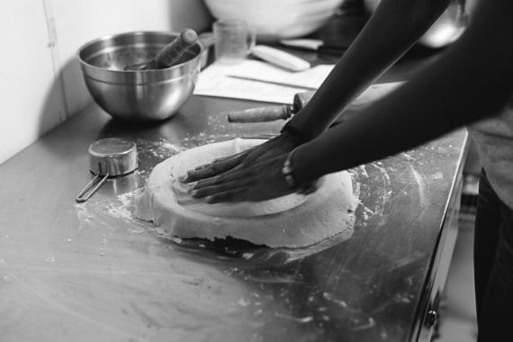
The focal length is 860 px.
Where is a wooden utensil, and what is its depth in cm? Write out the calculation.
Position in the image: (168, 52)
Endpoints: (125, 69), (197, 35)
Apparent size = √((197 - 125)² + (69 - 35)²) = 80 px
True size ≈ 13.6 cm
Depth = focal length · true size / apparent size = 860 · 13.6 / 80 = 146.2 cm
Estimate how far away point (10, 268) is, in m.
1.17
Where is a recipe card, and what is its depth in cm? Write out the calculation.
Position in the image: (257, 81)
Endpoints: (196, 85), (322, 81)
Apparent size = √((322 - 196)² + (85 - 81)²) = 126 px
True size ≈ 25.6 cm
Depth = focal length · true size / apparent size = 860 · 25.6 / 126 = 174.7 cm
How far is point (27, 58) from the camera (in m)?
1.43
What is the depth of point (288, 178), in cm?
117.6
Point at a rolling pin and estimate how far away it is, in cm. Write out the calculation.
Position in the image: (303, 100)
Endpoints: (228, 120), (402, 82)
Apparent size = √((402 - 228)² + (120 - 82)²) = 178 px
True size ≈ 31.1 cm
Depth = focal length · true size / apparent size = 860 · 31.1 / 178 = 150.3 cm
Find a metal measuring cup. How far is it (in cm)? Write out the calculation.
Position in the image: (108, 163)
Endpoints: (76, 200), (129, 140)
Apparent size = √((129 - 76)² + (200 - 140)²) = 80 px
True size ≈ 12.6 cm
Depth = focal length · true size / apparent size = 860 · 12.6 / 80 = 135.4 cm
